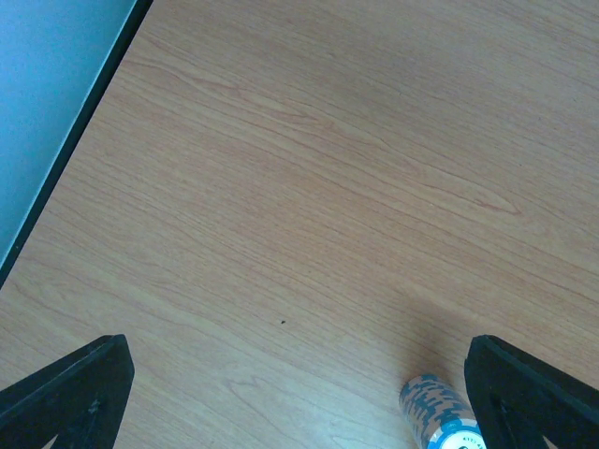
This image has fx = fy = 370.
More than 19 cm between the camera and pixel (x=266, y=136)?
[A] No
[B] Yes
[B]

What's the depth to pixel (x=565, y=178)?
[A] 25.5 cm
[B] 18.2 cm
[C] 35.8 cm
[D] 50.2 cm
[A]

Find out if pixel (x=497, y=240) is farther than 54 cm from the camera
[A] No
[B] Yes
[A]

